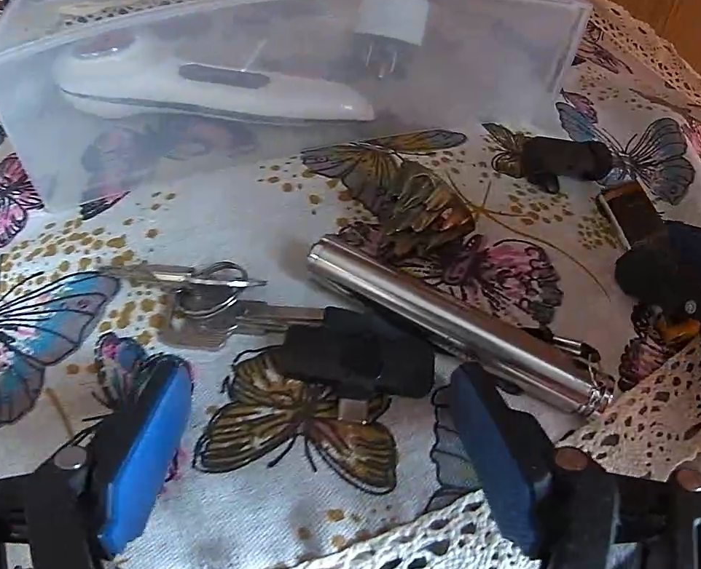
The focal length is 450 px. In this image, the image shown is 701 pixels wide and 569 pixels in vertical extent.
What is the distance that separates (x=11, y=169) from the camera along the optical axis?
157 millimetres

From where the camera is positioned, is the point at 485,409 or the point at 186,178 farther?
the point at 186,178

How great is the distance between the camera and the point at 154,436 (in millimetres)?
84

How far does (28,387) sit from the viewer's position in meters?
0.110

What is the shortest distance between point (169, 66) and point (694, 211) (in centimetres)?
24.0

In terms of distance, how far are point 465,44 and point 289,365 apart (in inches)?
5.64

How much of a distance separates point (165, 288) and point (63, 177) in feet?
0.207

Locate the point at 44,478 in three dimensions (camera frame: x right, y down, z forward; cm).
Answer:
(-5.4, 3.6, 6.1)

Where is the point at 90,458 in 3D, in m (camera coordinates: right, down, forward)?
(-0.048, 0.034, 0.069)

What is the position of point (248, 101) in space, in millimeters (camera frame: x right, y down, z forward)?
(-36, -66, 149)

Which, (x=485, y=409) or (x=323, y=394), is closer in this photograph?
(x=485, y=409)

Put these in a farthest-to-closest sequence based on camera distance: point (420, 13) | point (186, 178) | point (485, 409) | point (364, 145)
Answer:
point (364, 145) > point (186, 178) > point (420, 13) > point (485, 409)

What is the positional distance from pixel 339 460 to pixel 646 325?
0.127 meters

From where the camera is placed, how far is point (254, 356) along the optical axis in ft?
0.419

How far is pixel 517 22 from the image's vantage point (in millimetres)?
158

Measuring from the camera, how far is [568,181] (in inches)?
7.61

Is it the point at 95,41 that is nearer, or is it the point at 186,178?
the point at 95,41

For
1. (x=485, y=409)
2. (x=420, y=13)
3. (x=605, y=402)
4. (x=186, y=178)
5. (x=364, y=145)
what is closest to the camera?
(x=485, y=409)

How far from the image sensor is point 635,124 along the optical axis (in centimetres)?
22.6

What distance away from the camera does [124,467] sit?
70 mm

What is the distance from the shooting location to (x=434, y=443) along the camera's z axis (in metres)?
0.118

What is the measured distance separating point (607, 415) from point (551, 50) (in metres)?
0.165

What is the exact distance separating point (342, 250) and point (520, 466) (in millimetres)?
85
